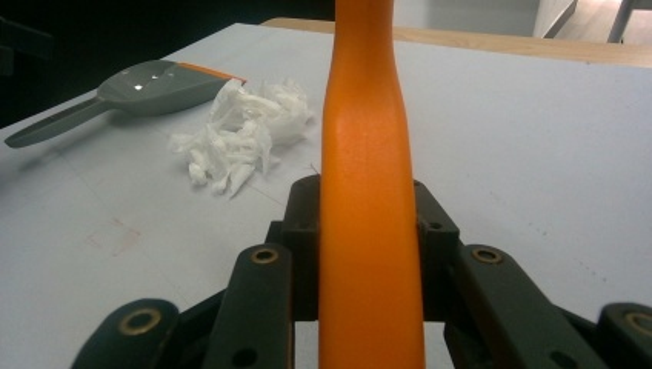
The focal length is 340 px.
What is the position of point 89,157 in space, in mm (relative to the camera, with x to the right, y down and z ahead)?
(-261, -29, 367)

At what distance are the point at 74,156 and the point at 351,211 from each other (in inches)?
16.60

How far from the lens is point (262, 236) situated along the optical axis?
0.238m

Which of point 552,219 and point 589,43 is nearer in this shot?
point 552,219

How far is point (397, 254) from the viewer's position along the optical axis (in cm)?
7.2

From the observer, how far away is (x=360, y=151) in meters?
0.081

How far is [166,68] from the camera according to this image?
1.698 feet

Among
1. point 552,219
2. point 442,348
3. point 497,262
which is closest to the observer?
point 497,262

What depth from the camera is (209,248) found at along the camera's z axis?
0.238 meters

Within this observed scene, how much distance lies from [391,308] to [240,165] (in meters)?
0.249

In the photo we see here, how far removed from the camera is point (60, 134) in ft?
1.400

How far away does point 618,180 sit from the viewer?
215 mm

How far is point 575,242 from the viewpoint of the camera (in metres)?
0.189

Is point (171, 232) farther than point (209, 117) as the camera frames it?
No

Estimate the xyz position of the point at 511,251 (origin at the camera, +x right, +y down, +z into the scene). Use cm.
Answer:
(10.8, 3.9, 19.3)

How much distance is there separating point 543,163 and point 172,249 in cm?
27.5

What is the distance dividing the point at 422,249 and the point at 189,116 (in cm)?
38.4

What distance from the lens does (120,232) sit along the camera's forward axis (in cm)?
26.7

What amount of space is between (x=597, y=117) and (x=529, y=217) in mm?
129

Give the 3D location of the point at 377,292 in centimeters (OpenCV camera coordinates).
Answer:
(1.1, 2.3, 6.9)

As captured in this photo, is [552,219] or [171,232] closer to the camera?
[552,219]

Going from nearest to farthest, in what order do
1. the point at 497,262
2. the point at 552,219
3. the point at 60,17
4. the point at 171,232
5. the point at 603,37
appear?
the point at 497,262, the point at 552,219, the point at 171,232, the point at 60,17, the point at 603,37

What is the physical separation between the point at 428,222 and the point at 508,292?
0.024 meters
